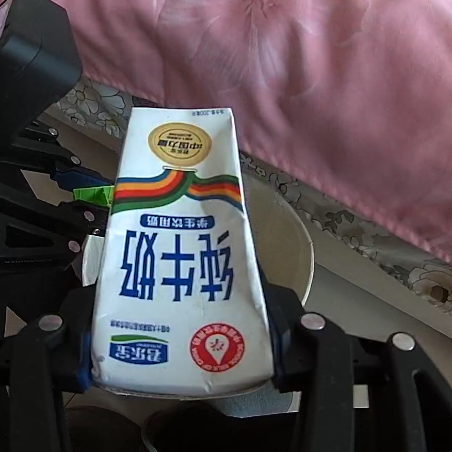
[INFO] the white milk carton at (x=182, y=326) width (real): 5 cm
